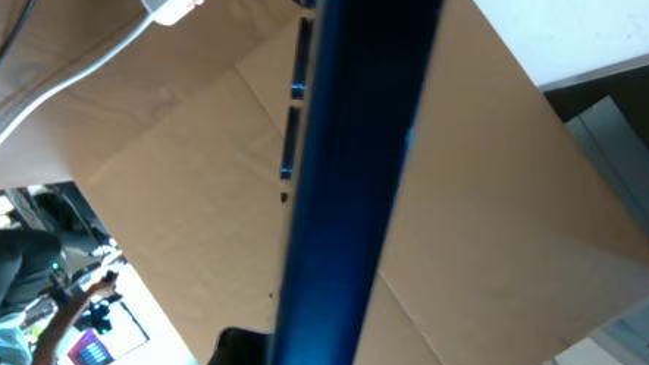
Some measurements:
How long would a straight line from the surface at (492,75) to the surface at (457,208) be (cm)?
24.5 centimetres
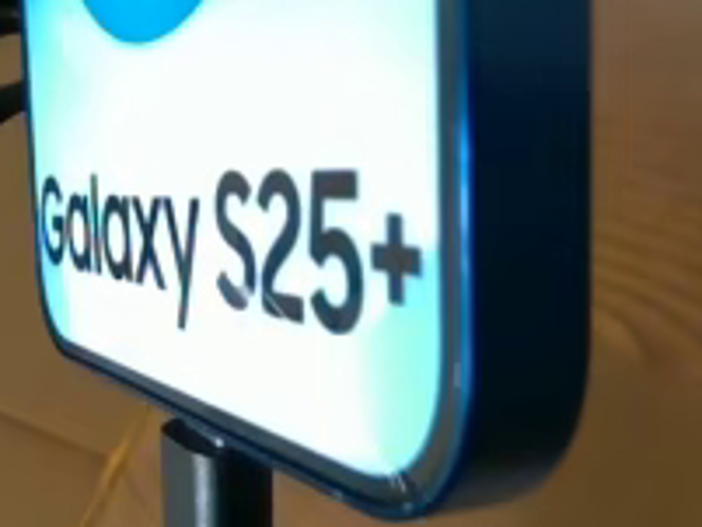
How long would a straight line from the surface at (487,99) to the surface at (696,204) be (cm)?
52.0 centimetres
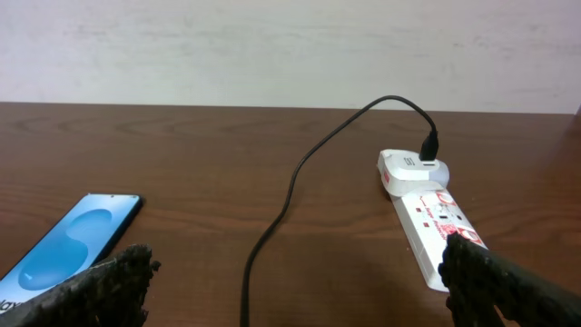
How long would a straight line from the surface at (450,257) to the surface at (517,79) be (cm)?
63.9 centimetres
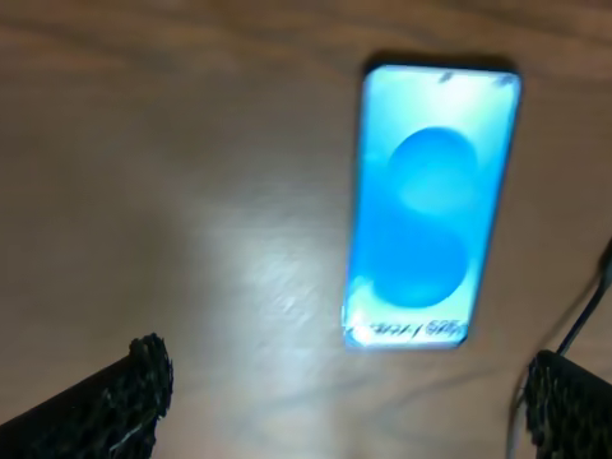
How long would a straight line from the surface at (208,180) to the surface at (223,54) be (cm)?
5.9 centimetres
